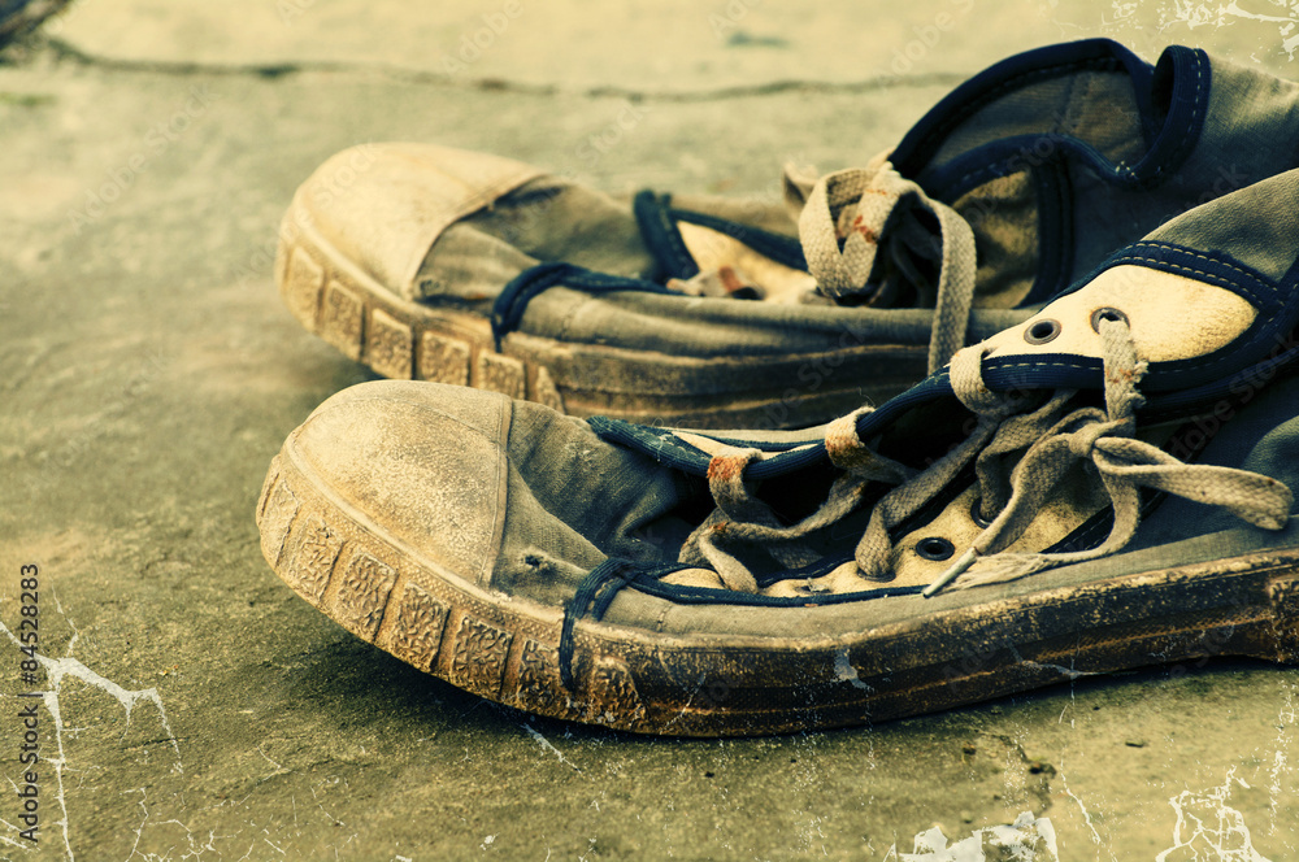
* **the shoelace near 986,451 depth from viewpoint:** 0.329 m
